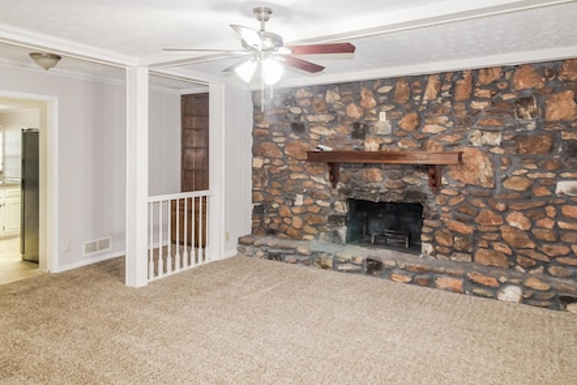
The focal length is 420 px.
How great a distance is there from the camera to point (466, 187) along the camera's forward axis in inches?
170

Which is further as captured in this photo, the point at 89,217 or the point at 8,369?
the point at 89,217

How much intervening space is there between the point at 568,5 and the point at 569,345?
7.64 feet

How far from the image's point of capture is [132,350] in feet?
9.59

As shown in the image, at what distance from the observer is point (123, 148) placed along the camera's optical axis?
5376 mm

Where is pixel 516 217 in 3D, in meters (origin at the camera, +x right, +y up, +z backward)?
(2.23, -0.24, -4.11)

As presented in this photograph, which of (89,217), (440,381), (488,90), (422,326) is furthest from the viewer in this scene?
(89,217)

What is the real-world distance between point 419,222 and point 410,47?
2.08m

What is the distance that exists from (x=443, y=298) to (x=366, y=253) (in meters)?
1.00

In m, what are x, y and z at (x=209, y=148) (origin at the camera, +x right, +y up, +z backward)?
(-0.99, 0.57, -5.31)

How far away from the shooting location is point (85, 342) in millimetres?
3034

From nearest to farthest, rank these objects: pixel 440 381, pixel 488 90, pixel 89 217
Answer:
1. pixel 440 381
2. pixel 488 90
3. pixel 89 217

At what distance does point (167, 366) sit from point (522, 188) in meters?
3.49

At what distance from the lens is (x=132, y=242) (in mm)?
4297

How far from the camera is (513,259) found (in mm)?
4161

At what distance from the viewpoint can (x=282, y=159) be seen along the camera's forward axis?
545 cm

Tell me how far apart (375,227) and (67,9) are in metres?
3.92

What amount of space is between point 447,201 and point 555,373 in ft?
6.75

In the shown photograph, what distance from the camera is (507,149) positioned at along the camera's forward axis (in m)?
4.09

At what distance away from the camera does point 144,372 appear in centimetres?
264

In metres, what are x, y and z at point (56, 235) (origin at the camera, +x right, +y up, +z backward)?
(-2.56, -0.47, -4.73)

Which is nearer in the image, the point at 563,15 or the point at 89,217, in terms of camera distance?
the point at 563,15

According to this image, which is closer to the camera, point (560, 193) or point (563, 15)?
point (563, 15)
